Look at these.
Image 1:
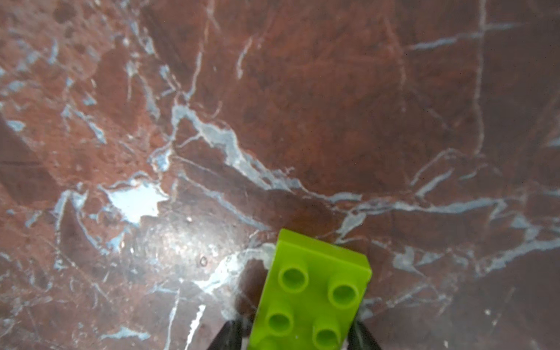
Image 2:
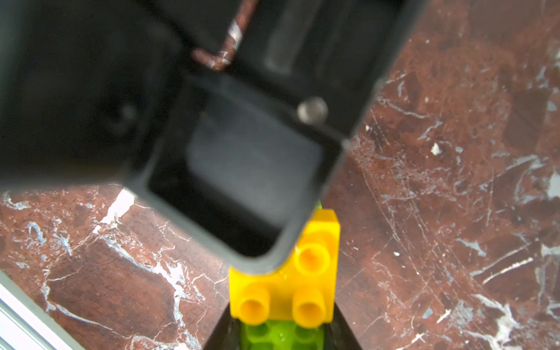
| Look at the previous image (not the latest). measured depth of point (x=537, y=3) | 6.5 centimetres |
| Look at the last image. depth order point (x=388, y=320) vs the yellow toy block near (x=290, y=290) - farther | point (x=388, y=320) |
